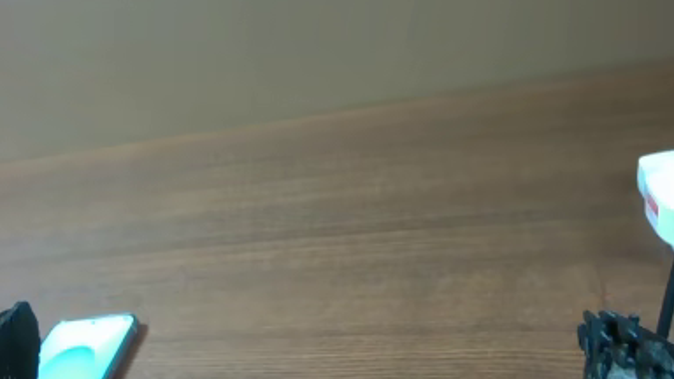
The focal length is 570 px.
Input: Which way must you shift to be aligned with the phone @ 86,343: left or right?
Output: Left, that's it.
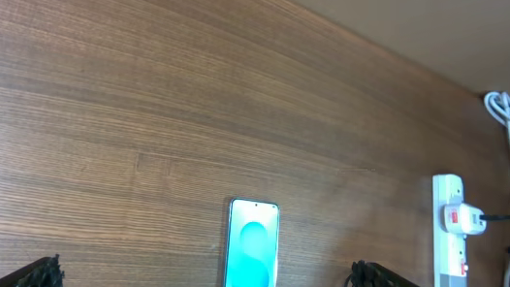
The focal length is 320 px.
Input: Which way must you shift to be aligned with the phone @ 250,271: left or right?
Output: Right, that's it.
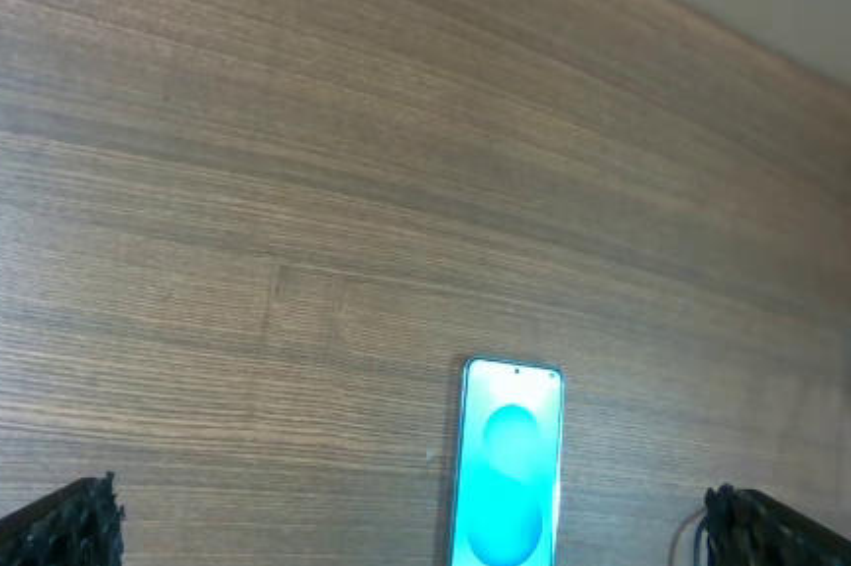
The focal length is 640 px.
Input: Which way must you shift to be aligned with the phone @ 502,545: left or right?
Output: Right, that's it.
